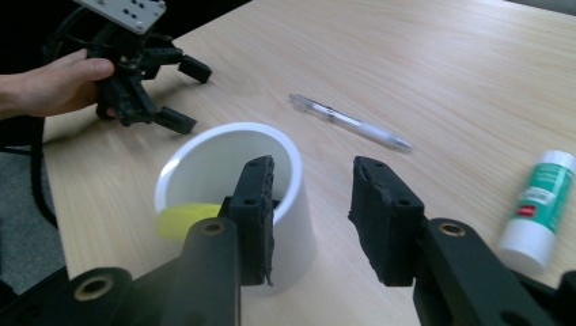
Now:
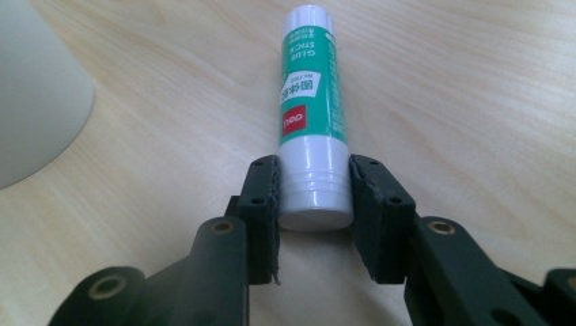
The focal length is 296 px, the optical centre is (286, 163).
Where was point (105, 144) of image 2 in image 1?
[326, 276]
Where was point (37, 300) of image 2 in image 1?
out of view
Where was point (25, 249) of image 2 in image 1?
out of view
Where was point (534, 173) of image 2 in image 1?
out of view
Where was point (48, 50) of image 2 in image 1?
[311, 224]
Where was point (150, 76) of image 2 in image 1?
[348, 228]
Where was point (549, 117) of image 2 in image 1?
out of view
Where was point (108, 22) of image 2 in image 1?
[314, 178]
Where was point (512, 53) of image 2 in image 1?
out of view
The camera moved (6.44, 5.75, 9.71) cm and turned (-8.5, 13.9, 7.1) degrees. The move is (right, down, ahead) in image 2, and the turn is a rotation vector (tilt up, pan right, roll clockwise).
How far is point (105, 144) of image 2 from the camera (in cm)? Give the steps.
Same point in image 1: (326, 276)
Lens distortion: small
Without the rotation = (326, 276) rotated by (8.5, -13.9, -7.1) degrees = (264, 226)
Parallax in x = 264 − 105 = 159 px
Pixels from centre = 264 − 286 = -22 px
Depth = (focal length × move right − pixels from centre × move ahead) / parallax = (296 × 6.44 − (-22) × 9.71) / 159 = (1906.24 − (-213.62)) / 159 = 2119.86 / 159 = 13.3 cm
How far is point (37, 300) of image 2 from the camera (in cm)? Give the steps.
Same point in image 1: out of view, so can't triangulate
Estimated depth ≈ 10.1 cm
